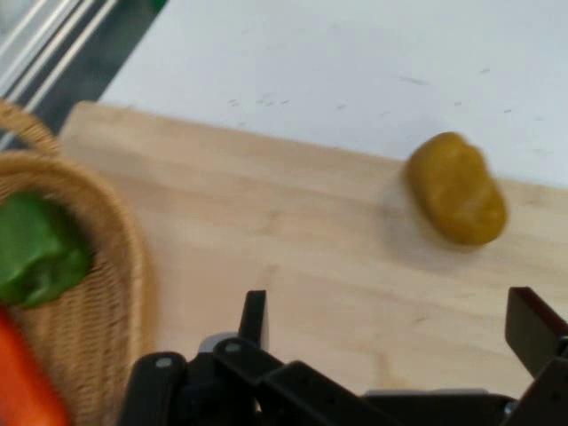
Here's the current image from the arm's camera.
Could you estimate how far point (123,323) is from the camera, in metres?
About 0.432 metres.
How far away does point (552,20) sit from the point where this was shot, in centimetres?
About 54.0 centimetres.
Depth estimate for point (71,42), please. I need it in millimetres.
About 689 millimetres.
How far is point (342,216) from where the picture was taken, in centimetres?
About 46.7 centimetres.
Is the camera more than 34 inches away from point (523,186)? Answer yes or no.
No.
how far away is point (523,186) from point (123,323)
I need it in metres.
About 0.346 metres.
